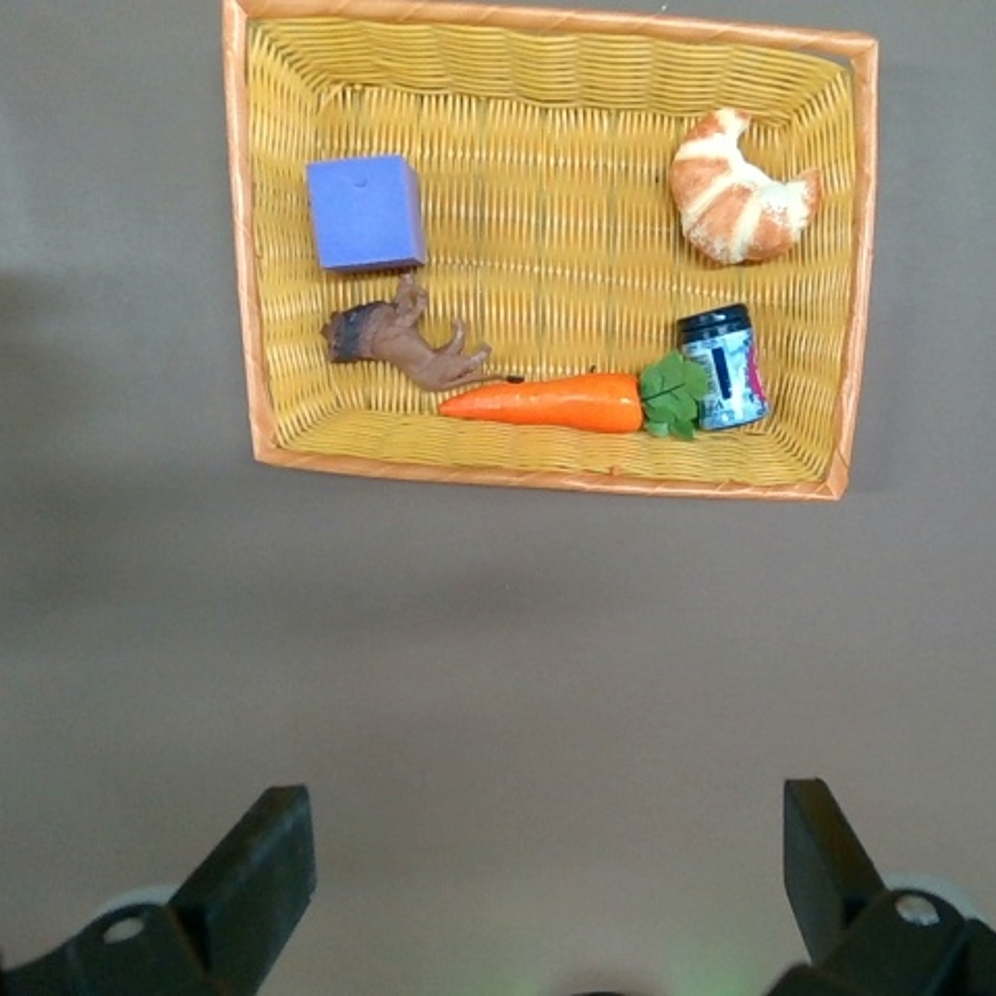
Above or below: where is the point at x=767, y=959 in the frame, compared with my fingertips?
below
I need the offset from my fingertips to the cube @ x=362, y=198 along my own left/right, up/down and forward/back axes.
left 135 mm; up 207 mm; forward 357 mm
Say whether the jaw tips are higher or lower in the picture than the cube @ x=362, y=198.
lower
